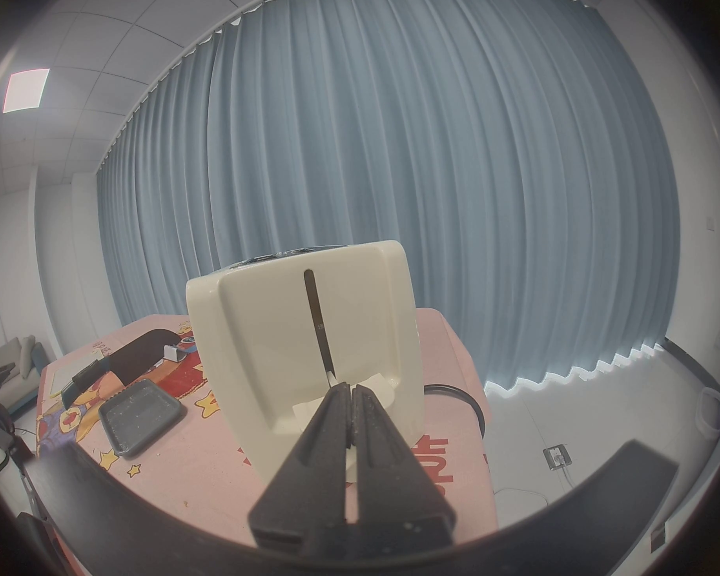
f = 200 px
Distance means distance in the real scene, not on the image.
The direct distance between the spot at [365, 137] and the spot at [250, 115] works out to 69 cm.
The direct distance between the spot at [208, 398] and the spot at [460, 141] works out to 111 cm.
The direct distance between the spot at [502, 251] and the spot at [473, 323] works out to 37 cm.
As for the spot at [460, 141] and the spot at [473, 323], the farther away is the spot at [473, 323].
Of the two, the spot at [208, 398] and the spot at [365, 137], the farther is the spot at [365, 137].
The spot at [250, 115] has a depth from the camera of 82 cm.
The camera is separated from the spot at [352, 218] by 87 cm.
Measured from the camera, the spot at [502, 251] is 80 cm away.
